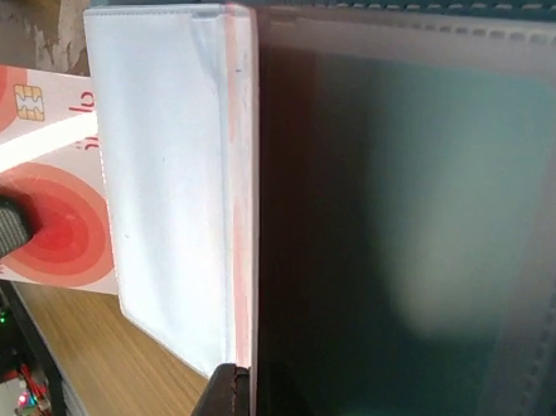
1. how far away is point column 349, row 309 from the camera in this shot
That's 0.094 meters.
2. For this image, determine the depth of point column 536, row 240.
It's roughly 0.064 meters from the lens.
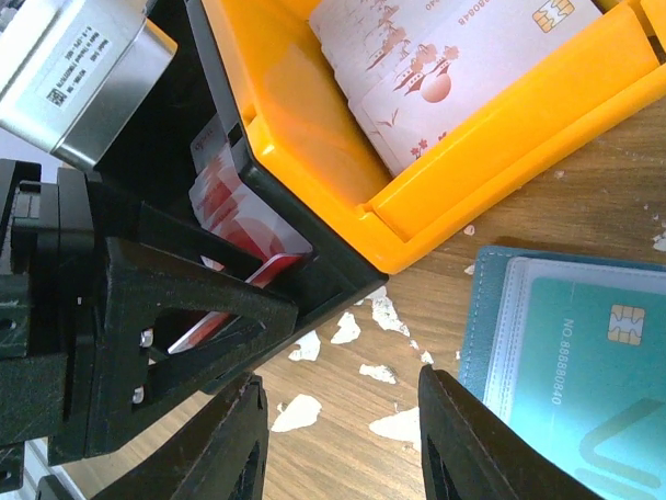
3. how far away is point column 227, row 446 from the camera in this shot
That's 0.074 meters.
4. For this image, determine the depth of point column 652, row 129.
It's roughly 0.137 meters from the lens.
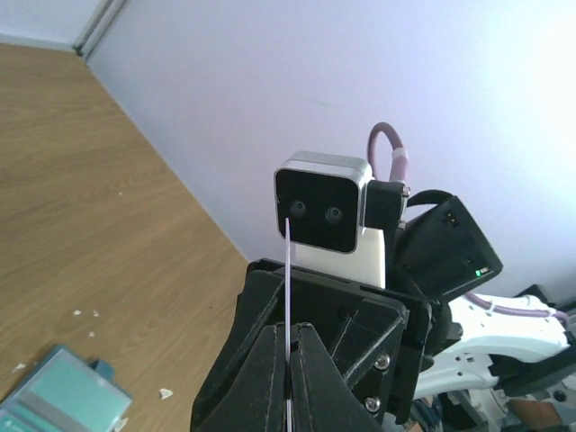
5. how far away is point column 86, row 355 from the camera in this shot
That's 0.402 meters.
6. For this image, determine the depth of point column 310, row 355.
It's roughly 0.073 meters from the lens.
